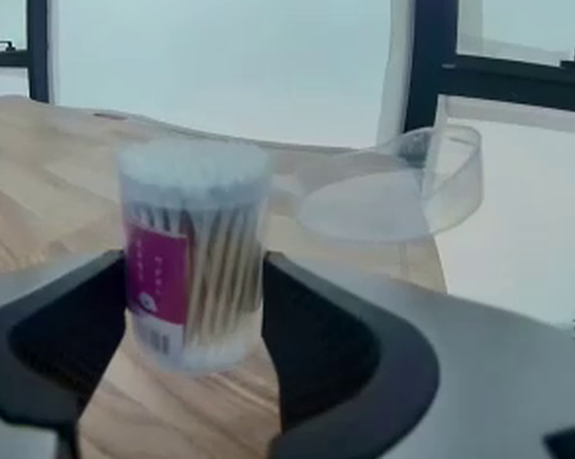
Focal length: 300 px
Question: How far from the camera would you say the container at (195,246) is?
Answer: Along the camera's viewing axis, the container at (195,246) is 8.3 cm out.

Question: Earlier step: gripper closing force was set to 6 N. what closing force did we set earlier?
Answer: 6 N

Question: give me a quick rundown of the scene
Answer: A black two-finger gripper is around a clear tub of cotton swabs, above a wooden table. A round clear plastic lid or dish sits on the table behind it to the right. The background is pale, with dark frames on both sides.

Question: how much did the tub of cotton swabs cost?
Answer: Can't tell the price from this photo.

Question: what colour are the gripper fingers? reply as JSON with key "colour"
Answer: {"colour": "black"}

